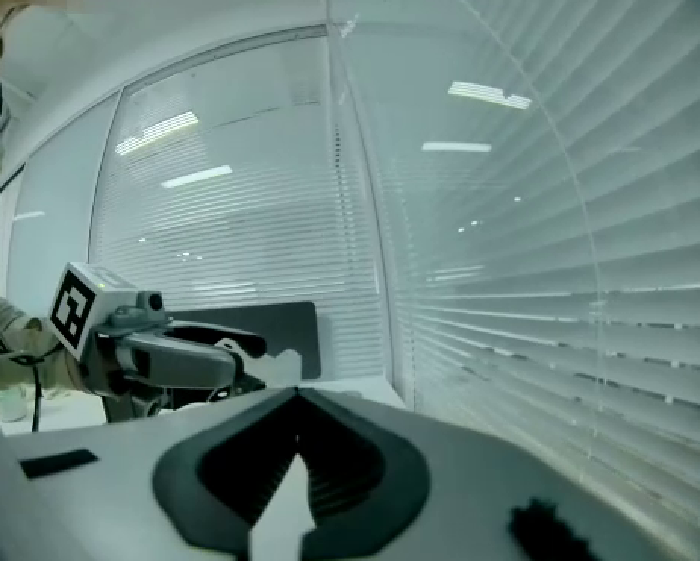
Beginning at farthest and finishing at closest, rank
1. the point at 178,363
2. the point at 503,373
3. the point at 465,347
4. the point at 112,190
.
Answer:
the point at 112,190 > the point at 465,347 > the point at 503,373 > the point at 178,363

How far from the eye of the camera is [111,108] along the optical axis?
0.64 meters

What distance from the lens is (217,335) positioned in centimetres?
19.5

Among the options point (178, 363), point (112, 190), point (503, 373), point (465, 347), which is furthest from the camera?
point (112, 190)

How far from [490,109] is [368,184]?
463 millimetres

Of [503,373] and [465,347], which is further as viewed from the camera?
[465,347]

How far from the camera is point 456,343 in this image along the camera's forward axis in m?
0.43

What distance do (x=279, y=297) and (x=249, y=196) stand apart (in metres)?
0.36

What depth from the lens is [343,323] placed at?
2.287ft

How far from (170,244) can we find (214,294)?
0.861ft

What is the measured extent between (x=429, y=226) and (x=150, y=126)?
3.962ft

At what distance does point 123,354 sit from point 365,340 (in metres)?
0.64

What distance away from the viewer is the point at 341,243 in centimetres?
70.5

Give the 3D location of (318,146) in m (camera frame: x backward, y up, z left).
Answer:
(-0.711, 0.461, 0.092)

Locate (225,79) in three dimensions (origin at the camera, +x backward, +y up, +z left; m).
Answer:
(-0.696, 0.891, 0.502)

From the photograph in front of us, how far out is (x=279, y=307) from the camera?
656 mm

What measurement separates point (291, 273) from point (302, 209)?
0.21m

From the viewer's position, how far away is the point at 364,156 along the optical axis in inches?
27.44

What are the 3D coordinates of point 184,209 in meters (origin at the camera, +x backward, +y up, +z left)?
(-0.660, 0.256, 0.586)

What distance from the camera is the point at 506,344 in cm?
30.3

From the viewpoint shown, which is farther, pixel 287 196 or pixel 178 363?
pixel 287 196

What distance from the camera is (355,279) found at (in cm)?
70.5

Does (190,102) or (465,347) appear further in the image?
(190,102)
